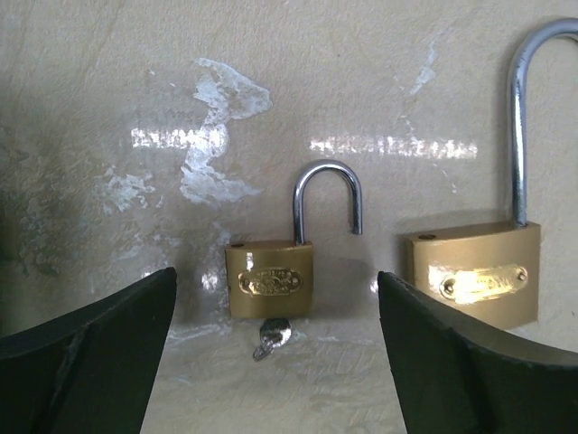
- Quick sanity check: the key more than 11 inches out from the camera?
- no
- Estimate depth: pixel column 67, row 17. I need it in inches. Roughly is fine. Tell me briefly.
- About 5 inches from the camera.
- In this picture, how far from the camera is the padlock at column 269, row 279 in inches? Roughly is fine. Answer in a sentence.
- Its depth is about 6 inches.
